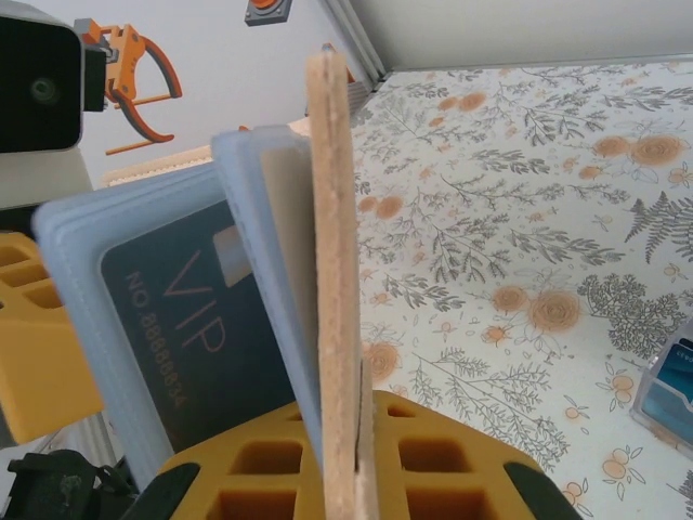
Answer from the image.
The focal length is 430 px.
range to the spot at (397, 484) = 5.8 cm.
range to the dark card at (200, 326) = 8.3 cm.
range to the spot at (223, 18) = 67.0 cm.
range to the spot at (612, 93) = 48.0 cm.
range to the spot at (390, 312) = 46.6 cm.
